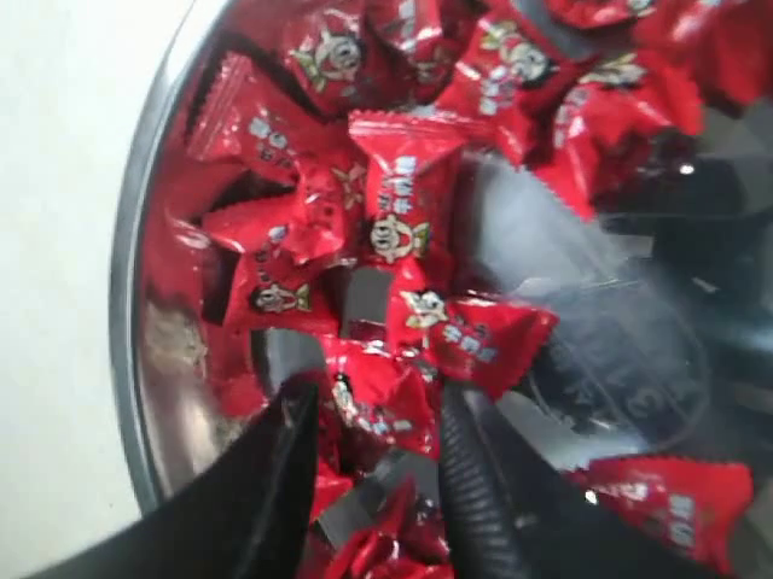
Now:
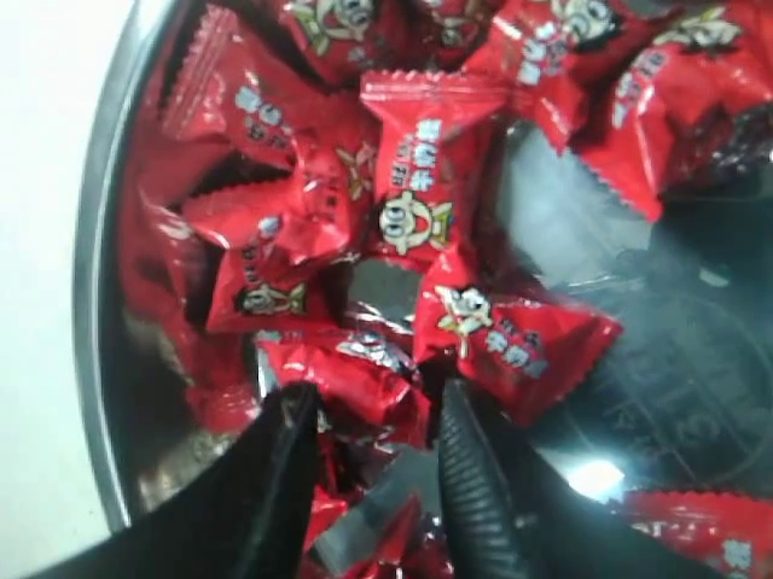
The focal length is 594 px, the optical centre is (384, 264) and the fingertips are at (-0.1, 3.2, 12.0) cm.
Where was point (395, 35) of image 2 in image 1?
[379, 75]
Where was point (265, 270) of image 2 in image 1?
[274, 271]
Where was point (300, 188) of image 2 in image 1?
[302, 201]
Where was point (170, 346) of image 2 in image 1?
[192, 343]
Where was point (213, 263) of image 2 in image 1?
[228, 268]
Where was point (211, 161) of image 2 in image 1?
[228, 179]
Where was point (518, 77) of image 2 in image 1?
[480, 109]
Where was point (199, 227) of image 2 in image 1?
[217, 236]
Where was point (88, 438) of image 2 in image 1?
[121, 428]
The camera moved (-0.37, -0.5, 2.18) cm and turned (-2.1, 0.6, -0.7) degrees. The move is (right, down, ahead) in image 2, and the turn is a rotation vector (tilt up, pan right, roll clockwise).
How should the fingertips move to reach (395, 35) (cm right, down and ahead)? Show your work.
In image 1: (379, 75)
Lens distortion: small
Corrected for the turn = (379, 75) rotated by (2.1, -0.6, 0.7) degrees = (375, 51)
Parallax in x = 375 - 395 = -20 px
Pixels from centre = 375 - 384 = -9 px
Depth = (focal length * move right - pixels from centre * move ahead) / parallax = (594 * (-0.37) - (-9) * 2.18) / (-20) = (-219.78 - (-19.62)) / (-20) = -200.16 / (-20) = 10.0 cm
Right of the camera = (x - centre x) * depth / focal length = (395 - 384) * 10.0 / 594 = 0.2 cm
Down from the camera = (y - centre y) * depth / focal length = (35 - 264) * 10.0 / 594 = -3.9 cm
From the fingertips = (right, down, depth) - fingertips = (0.2, -3.9, 10.0) - (-0.1, 3.2, 12.0) = (0.3, -7.1, -2.0) cm
If I closed now, would that point be between the fingertips? no
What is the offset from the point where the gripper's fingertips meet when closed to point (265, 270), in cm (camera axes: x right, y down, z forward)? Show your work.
In image 1: (274, 271)
Lens distortion: small
Corrected for the turn = (274, 271) rotated by (2.1, -0.6, 0.7) degrees = (268, 248)
Parallax in y = 248 - 270 = -22 px
Pixels from centre = 248 - 264 = -16 px
Depth = (focal length * move down - pixels from centre * move ahead) / parallax = (594 * (-0.5) - (-16) * 2.18) / (-22) = (-297 - (-34.88)) / (-22) = -262.12 / (-22) = 11.9 cm
Right of the camera = (x - centre x) * depth / focal length = (265 - 384) * 11.9 / 594 = -2.4 cm
Down from the camera = (y - centre y) * depth / focal length = (270 - 264) * 11.9 / 594 = 0.1 cm
From the fingertips = (right, down, depth) - fingertips = (-2.4, 0.1, 11.9) - (-0.1, 3.2, 12.0) = (-2.3, -3.1, -0.1) cm
If I closed now, would that point be between the fingertips? no
